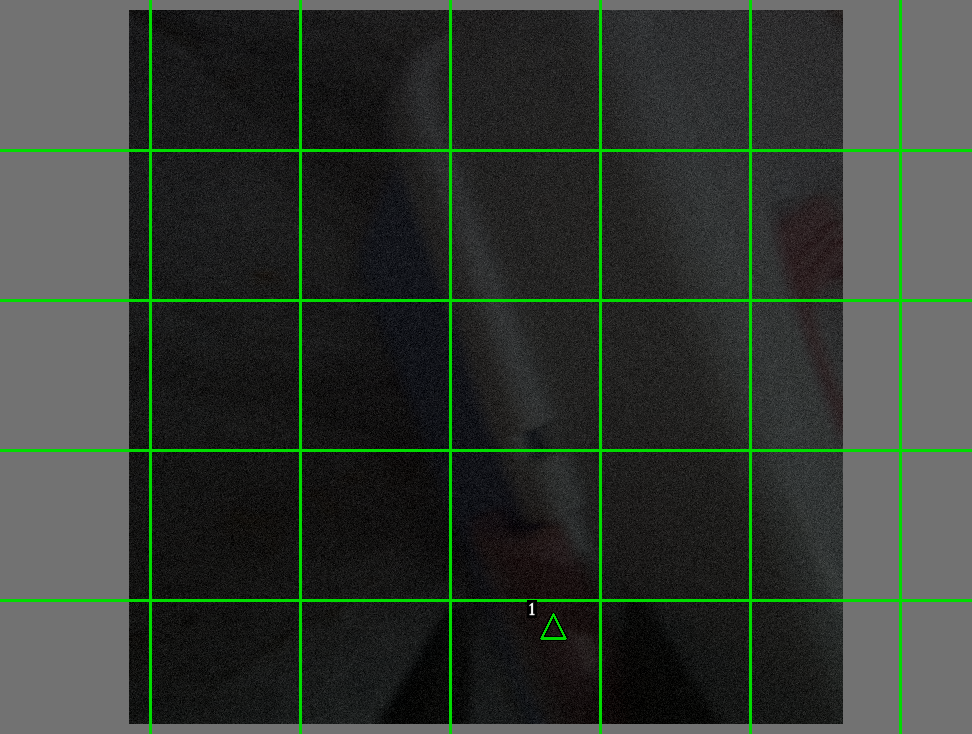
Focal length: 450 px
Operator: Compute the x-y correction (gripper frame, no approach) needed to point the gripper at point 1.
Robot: Right 0.1 in, up 0.1 in
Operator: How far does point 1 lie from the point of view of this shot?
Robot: About 3.6 in
